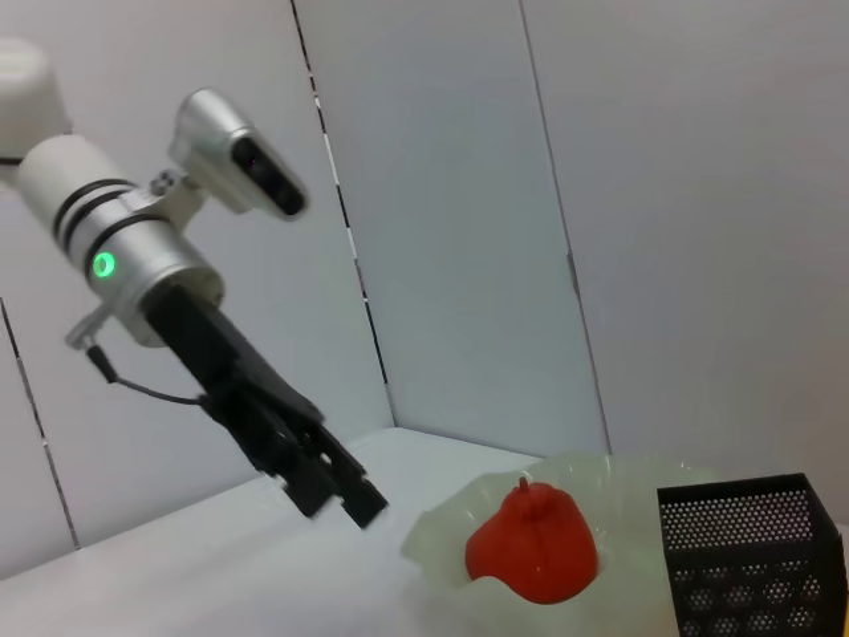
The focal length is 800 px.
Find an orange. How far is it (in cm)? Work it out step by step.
Position in the image: (533, 542)
Edge pixels: (486, 522), (597, 565)
Apparent size = sqrt((597 - 486)^2 + (565 - 522)^2) = 119 px
Real size ≈ 7.9 cm
Depth = focal length * real size / apparent size = 800 * 7.9 / 119 = 53.1 cm
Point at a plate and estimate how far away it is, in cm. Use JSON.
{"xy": [430, 536], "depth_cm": 56.6}
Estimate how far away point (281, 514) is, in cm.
83.2
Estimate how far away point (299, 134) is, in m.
0.989
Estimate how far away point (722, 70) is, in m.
0.531
